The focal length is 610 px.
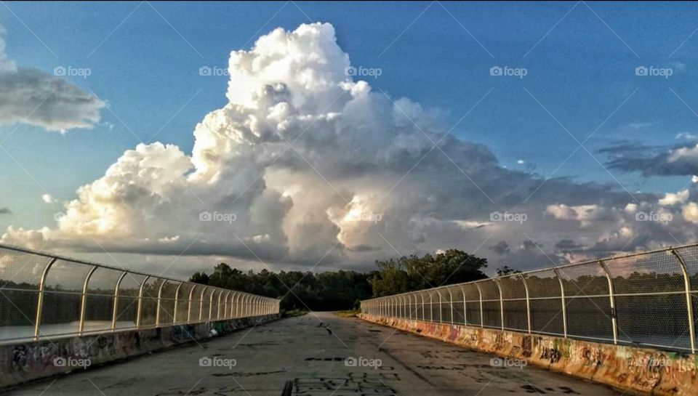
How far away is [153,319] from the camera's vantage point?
67.6 ft

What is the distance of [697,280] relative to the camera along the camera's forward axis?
31.4ft

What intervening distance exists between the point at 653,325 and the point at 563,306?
3813 mm

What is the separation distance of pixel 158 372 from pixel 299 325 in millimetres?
34856

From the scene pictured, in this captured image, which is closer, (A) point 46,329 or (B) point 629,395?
(B) point 629,395

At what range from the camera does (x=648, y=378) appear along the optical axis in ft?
34.7

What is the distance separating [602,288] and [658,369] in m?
2.60

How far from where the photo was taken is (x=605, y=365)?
12.3m

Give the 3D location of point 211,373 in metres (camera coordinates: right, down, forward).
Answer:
(-2.88, 3.67, 12.77)

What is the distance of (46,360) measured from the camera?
40.7 feet

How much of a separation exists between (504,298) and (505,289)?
392 mm

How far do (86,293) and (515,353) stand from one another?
11915 mm

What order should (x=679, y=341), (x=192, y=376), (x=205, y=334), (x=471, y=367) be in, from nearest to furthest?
(x=679, y=341)
(x=192, y=376)
(x=471, y=367)
(x=205, y=334)

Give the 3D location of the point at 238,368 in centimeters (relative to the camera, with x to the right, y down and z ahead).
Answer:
(-252, 389, 1398)

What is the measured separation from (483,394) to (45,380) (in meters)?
8.30

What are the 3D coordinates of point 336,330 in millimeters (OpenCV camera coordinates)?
(-772, 8078, 37156)

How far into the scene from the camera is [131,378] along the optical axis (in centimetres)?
1216

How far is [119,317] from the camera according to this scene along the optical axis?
1723cm

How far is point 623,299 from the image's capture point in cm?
1200

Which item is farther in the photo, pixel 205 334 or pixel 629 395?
pixel 205 334

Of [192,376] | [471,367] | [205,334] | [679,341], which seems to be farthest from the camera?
[205,334]

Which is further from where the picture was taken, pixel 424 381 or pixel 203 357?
pixel 203 357

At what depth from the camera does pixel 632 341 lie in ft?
38.3
